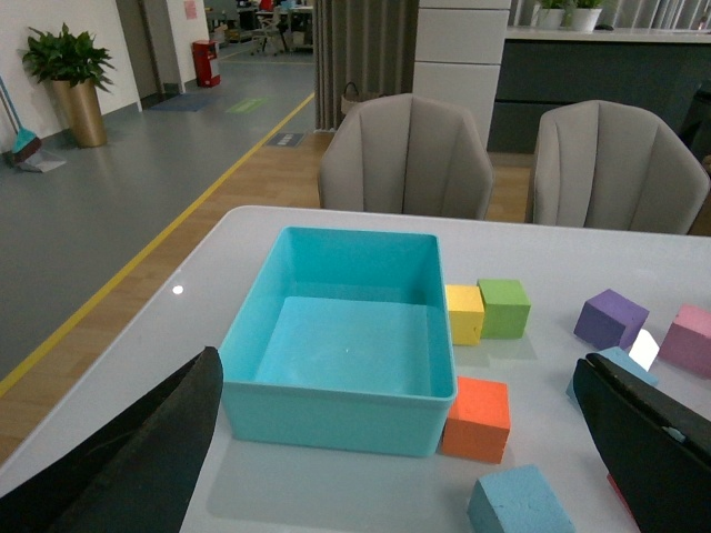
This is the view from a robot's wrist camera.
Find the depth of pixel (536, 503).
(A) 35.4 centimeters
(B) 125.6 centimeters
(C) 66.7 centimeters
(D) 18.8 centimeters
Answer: A
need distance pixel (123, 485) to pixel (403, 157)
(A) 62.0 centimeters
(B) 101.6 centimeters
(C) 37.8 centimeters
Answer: B
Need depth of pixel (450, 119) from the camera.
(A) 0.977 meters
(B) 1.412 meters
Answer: A
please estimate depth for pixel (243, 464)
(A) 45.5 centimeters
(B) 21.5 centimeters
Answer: A
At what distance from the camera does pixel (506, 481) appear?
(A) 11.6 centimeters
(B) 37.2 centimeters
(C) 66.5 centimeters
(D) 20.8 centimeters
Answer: B
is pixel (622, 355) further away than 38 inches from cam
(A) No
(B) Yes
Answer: A
